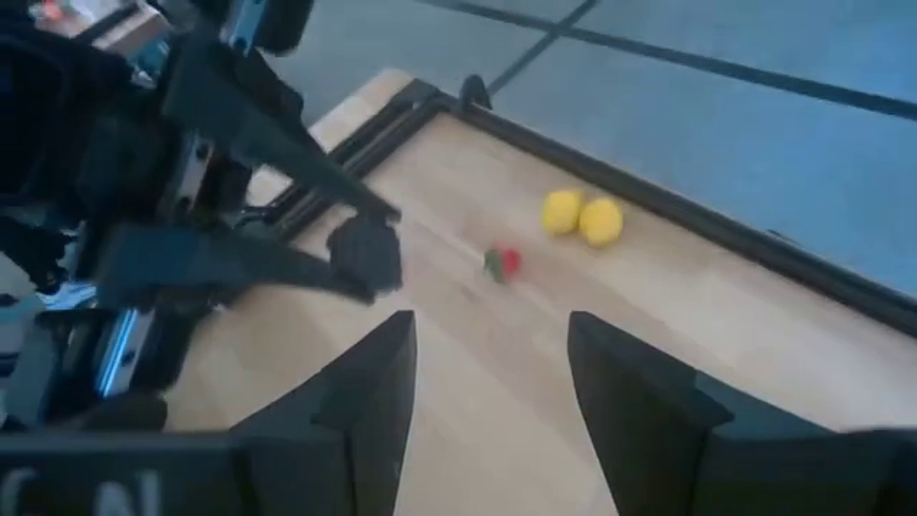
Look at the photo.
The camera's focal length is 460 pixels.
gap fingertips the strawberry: 388 mm
